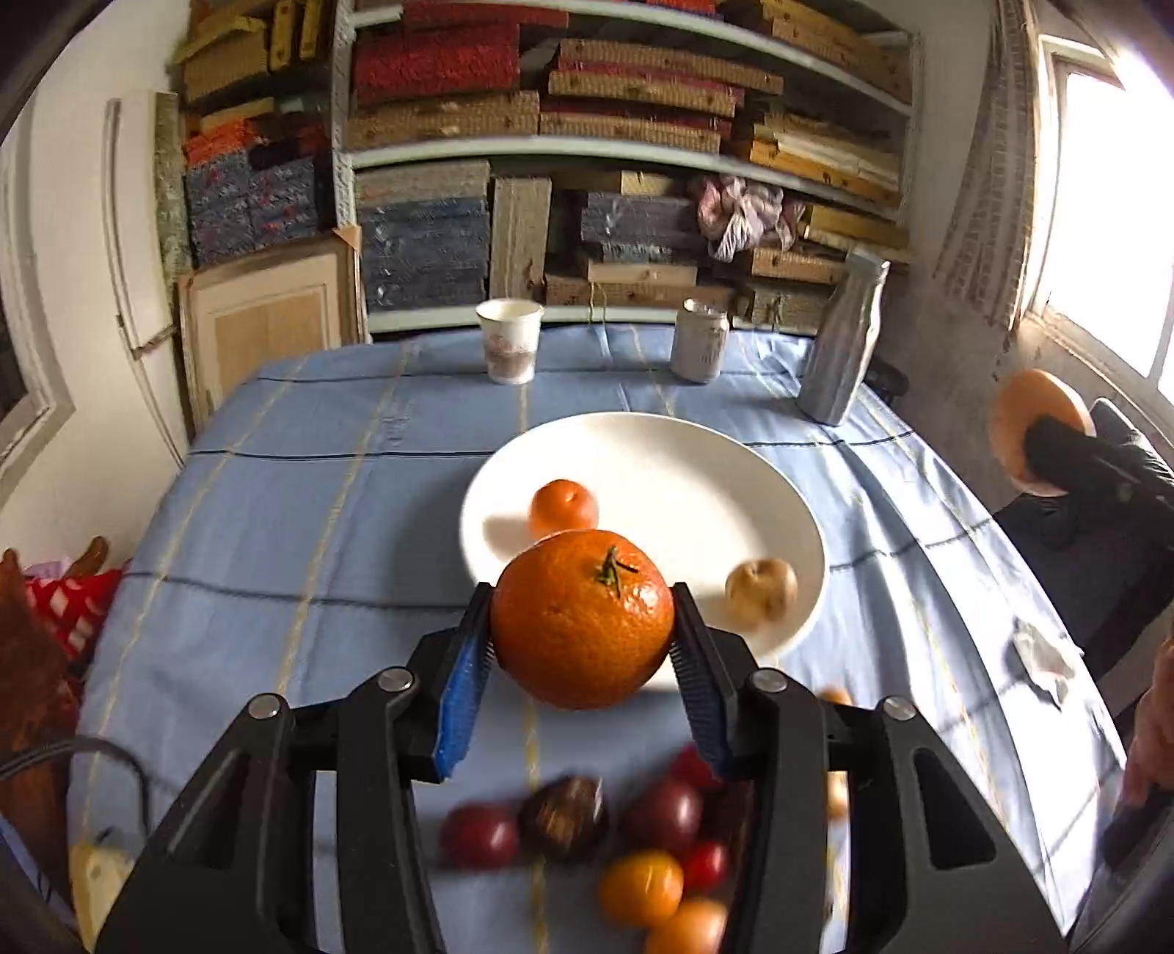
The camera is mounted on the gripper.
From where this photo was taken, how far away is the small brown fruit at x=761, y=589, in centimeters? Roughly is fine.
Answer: 25 centimeters.
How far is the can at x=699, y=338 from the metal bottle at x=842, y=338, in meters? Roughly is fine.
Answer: 0.17 meters.
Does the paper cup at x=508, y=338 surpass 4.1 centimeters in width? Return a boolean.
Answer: True
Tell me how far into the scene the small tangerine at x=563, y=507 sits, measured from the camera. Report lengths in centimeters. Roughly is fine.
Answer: 29 centimeters.
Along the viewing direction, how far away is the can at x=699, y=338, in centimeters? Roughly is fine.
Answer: 49 centimeters.
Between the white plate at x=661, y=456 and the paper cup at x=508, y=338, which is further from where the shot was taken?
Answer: The paper cup.
